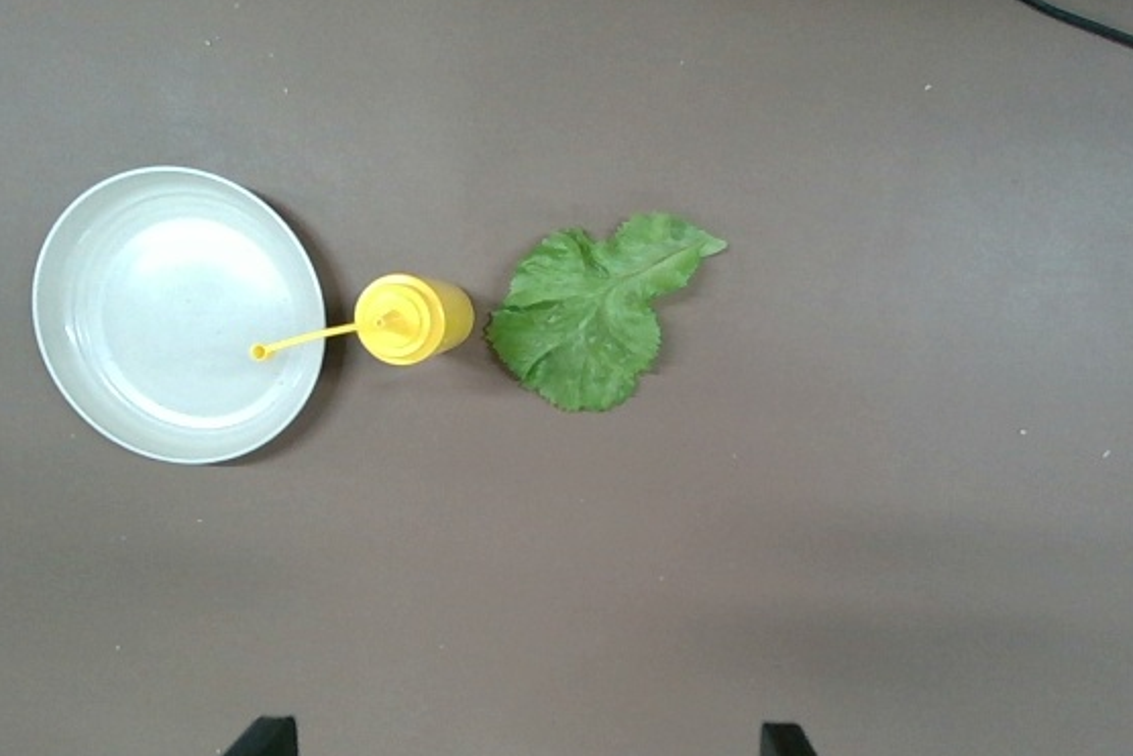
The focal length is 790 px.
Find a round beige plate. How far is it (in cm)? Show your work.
Position in the image: (180, 312)
Endpoints: (178, 168), (178, 463)
Size in pixels = 463 - 168 = 295 px
True size ≈ 20.0 cm
Distance from the camera = focal length · true size / size in pixels = 790 · 20.0 / 295 = 53.6 cm
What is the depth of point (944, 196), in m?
0.539
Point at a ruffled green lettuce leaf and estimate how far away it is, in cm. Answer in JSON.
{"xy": [594, 314], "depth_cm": 53.8}
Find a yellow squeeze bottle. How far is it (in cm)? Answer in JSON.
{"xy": [408, 320], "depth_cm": 40.7}
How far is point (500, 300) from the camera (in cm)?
55.4
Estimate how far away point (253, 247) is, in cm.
53.9
